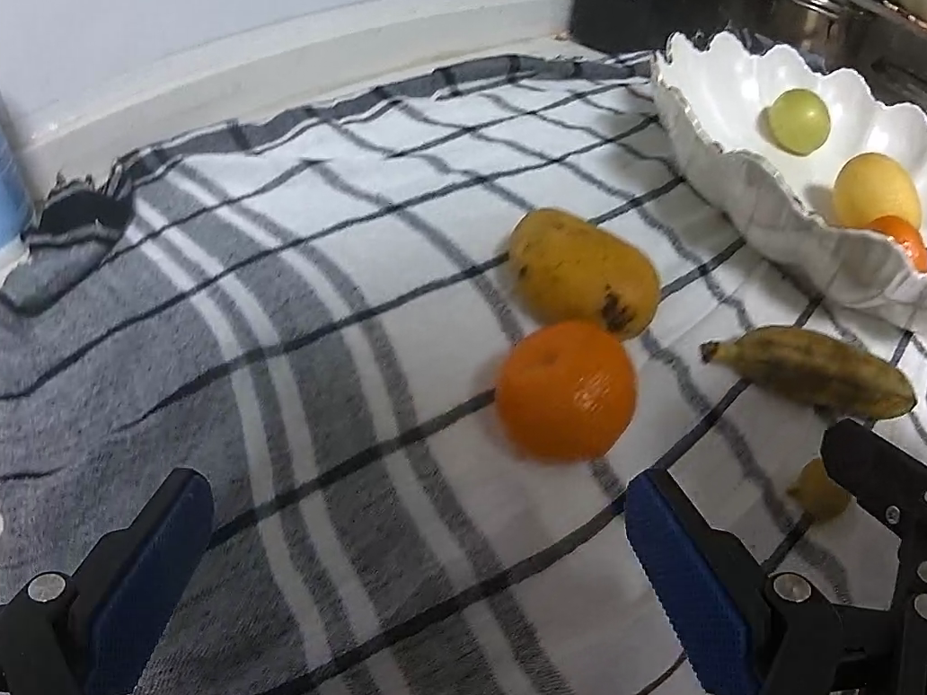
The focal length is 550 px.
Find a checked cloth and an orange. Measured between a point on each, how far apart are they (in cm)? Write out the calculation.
Checked cloth: at (417, 662), depth ≈ 13.6 cm
Orange: at (567, 391), depth ≈ 16.0 cm
Gap across the image ≈ 8.8 cm
Depth gap = 16.0 - 13.6 = 2.4 cm
Distance = sqrt(gap across the image^2 + depth gap^2) = sqrt(8.8^2 + 2.4^2) = 9.1 cm
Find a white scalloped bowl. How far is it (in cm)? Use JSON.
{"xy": [711, 94], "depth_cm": 32.7}
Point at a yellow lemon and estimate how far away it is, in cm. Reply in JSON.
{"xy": [871, 188], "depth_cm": 22.4}
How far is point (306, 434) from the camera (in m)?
0.192
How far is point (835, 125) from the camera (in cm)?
32.3
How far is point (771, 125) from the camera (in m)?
0.328
